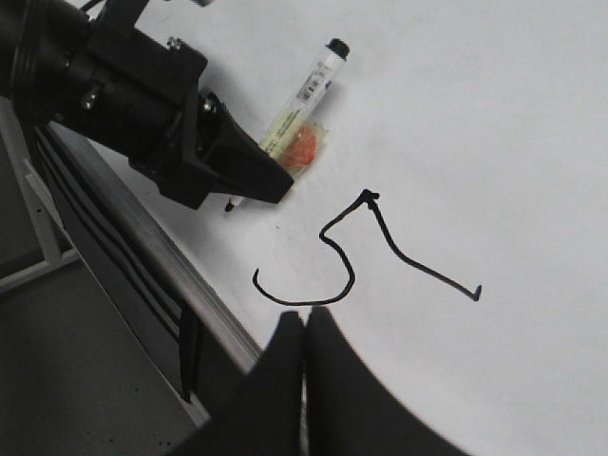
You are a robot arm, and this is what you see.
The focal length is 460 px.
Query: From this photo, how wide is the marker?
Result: The width of the marker is 0.7 in.
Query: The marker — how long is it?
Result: The longest visible dimension of the marker is 3.3 in.
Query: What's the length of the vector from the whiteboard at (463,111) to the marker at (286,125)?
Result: The distance separating the whiteboard at (463,111) and the marker at (286,125) is roughly 4.3 in.
